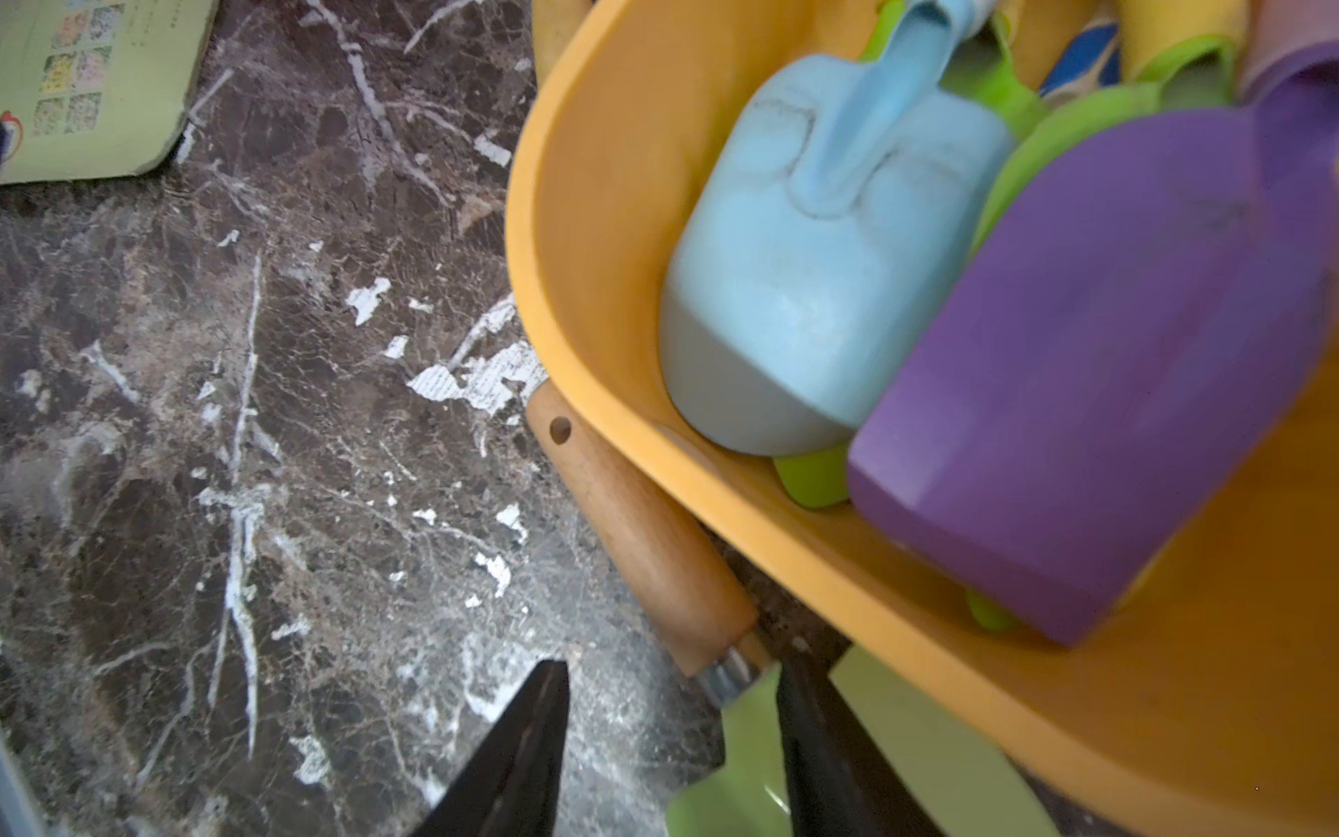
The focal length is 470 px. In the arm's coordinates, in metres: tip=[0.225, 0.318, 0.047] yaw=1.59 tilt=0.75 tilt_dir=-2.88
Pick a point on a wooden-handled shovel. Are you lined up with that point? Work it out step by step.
Wooden-handled shovel: pixel (636, 535)
Spot straight below the gripper: (677, 673)
Offset right in the picture: about -0.009 m
Offset up in the picture: about 0.028 m
Picture right, in the arm's axes = (cos(yaw), sin(yaw)) = (cos(1.59), sin(1.59)) = (-0.019, 1.000)
Picture up, in the arm's axes = (-sin(yaw), cos(yaw)) = (-1.000, -0.019)
Move = offset right * picture right + offset up * picture up = -0.009 * (-0.019, 1.000) + 0.028 * (-1.000, -0.019) = (-0.028, -0.010) m
Target = tip + move = (0.225, 0.318) + (-0.028, -0.010) = (0.197, 0.308) m
Length of the move = sqrt((-0.028)^2 + (-0.010)^2) = 0.030 m
Lined up (within 0.02 m)? 0.030 >= 0.02, so no
